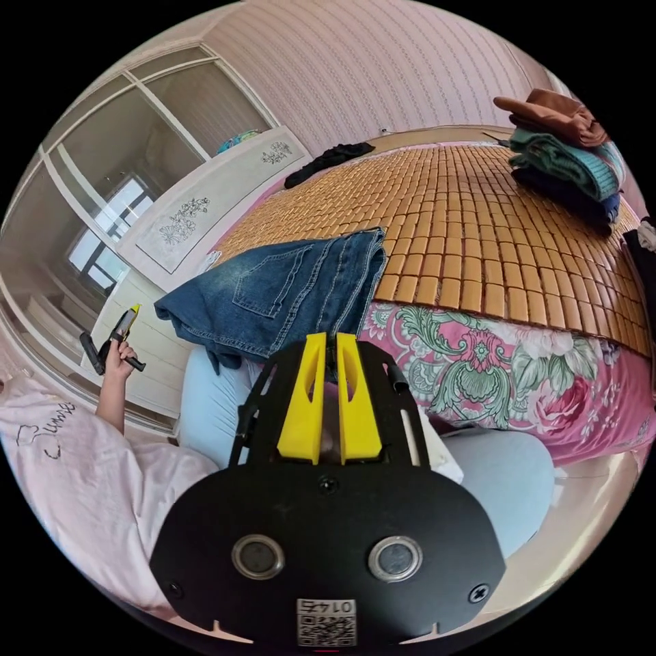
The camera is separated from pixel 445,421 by 18 centimeters.
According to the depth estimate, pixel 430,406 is 18 centimeters from the camera.
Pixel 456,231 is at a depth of 22 centimeters.
